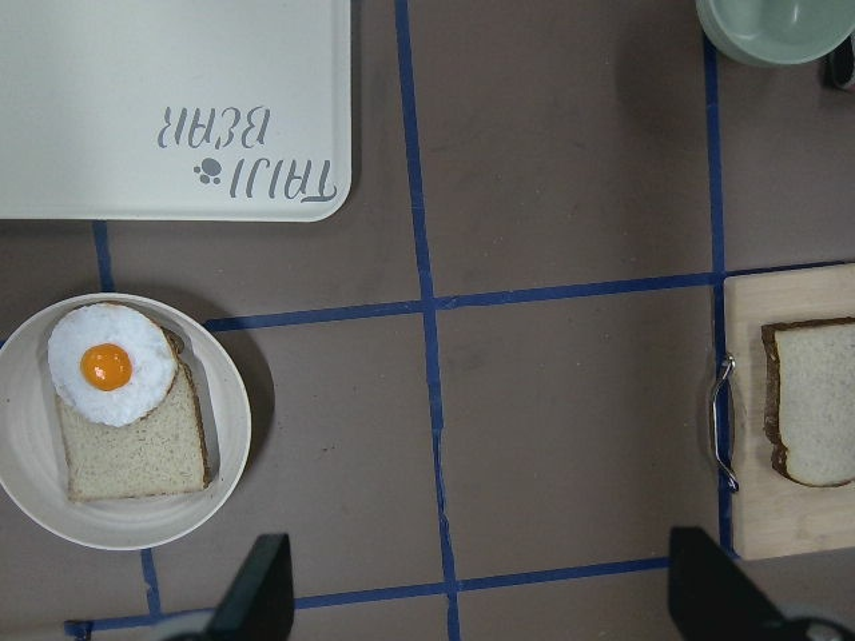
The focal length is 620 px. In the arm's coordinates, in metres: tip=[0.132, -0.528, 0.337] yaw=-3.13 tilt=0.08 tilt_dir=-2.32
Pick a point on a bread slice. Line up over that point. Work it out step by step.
Bread slice: pixel (808, 426)
Spot straight below the gripper: (424, 370)
Gap right in the picture ≈ 0.303 m
Gap up in the picture ≈ -0.052 m
Picture right, in the arm's axes = (cos(yaw), sin(yaw)) = (cos(-3.13), sin(-3.13)) = (-1.000, -0.012)
Picture up, in the arm's axes = (-sin(yaw), cos(yaw)) = (0.012, -1.000)
Move = gap right · picture right + gap up · picture up = 0.303 · (-1.000, -0.012) + (-0.052) · (0.012, -1.000) = (-0.304, 0.048) m
Target = tip + move = (0.132, -0.528) + (-0.304, 0.048) = (-0.172, -0.480) m
Length of the move = √((-0.304)² + 0.048²) = 0.308 m
Lined up to begin with (within 0.02 m)? 0.308 ≥ 0.02, so no
